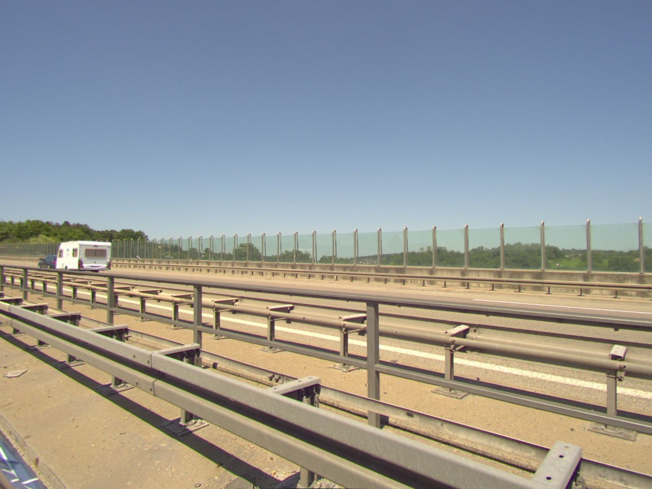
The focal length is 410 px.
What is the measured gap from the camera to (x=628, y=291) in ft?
59.7

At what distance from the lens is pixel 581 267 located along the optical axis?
19.9 m

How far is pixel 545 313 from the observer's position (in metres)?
12.2

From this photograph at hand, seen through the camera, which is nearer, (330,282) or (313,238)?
(330,282)

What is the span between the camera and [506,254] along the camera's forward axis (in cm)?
2207

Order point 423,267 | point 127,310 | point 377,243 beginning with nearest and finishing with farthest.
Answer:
point 127,310, point 423,267, point 377,243

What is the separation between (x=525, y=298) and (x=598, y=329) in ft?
32.2

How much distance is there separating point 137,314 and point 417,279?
17757 millimetres

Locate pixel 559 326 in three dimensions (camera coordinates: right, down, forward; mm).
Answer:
(5525, 1886, 9750)

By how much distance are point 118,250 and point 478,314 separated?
25.9 metres

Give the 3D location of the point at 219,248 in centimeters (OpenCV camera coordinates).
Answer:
(-1030, 41, 3926)

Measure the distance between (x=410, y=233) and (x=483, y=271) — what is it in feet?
17.2

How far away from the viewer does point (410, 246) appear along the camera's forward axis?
26319 millimetres

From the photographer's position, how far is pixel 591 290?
19502 millimetres

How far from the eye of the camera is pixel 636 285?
57.5 ft

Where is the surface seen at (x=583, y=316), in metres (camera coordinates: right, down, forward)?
(7.49, 2.02, 11.97)

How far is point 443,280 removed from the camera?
23.0 metres

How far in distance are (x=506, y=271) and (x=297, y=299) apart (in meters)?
12.7

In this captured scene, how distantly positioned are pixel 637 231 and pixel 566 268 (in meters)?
3.23

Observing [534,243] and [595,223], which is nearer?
[595,223]

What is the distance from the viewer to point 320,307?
12.8 m

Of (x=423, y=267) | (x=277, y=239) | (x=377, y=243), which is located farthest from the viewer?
(x=277, y=239)

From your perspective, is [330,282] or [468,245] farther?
[330,282]
